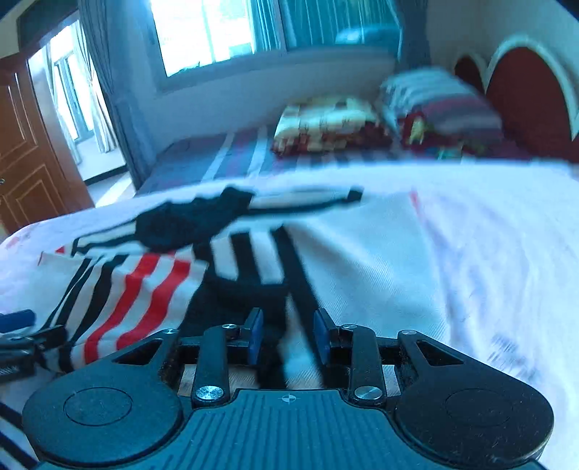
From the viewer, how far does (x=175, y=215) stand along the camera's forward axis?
0.30 m

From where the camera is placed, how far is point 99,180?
276.4 centimetres

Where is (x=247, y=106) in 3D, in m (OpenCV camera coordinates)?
(-0.263, -0.877, 1.461)

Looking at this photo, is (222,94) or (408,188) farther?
(222,94)

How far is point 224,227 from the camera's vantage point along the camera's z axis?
274 millimetres

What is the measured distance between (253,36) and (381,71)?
0.84 metres

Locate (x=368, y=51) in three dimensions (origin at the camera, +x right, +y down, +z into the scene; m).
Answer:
(0.476, -1.223, 1.265)

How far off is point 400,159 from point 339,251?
0.89 meters

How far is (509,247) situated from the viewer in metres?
0.20

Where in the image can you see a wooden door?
(32, 152)

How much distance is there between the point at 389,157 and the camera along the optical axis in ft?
3.15

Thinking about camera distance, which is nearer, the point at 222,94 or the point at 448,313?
the point at 448,313

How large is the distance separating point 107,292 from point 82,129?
153.17 inches

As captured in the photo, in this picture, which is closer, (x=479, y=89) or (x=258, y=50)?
(x=479, y=89)

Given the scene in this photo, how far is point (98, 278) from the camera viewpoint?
0.21 meters

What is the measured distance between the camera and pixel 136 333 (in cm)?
17.3

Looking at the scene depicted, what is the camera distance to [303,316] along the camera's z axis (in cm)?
18.2

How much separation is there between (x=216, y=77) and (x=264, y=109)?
372mm
